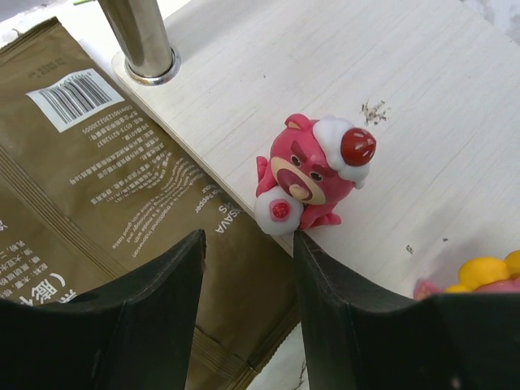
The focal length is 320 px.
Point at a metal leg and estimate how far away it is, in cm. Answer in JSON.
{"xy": [136, 22], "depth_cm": 14.4}
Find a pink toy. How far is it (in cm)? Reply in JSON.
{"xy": [320, 158], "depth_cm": 11.5}
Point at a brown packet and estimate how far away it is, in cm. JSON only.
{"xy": [100, 191], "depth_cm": 19.9}
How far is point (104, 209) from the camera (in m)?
0.20
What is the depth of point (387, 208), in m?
0.17
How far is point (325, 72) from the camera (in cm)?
18.8
